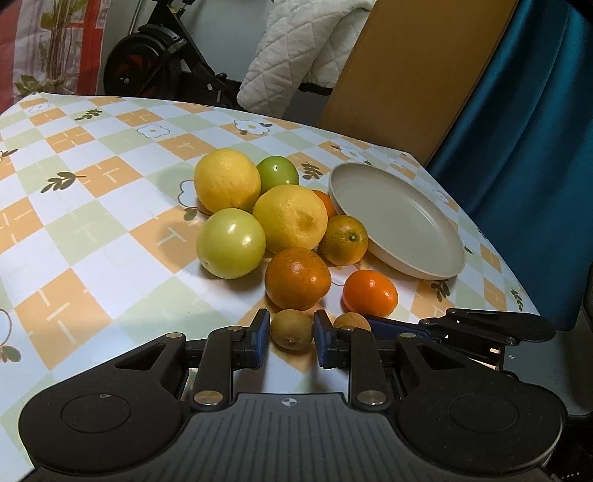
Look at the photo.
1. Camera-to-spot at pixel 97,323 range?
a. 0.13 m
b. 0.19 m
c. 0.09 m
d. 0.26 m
a. 0.13 m
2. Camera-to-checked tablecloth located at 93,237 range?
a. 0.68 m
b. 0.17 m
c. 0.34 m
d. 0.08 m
b. 0.17 m
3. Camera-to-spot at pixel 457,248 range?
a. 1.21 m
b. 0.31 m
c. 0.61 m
b. 0.31 m
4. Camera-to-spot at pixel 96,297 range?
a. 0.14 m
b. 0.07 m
a. 0.14 m
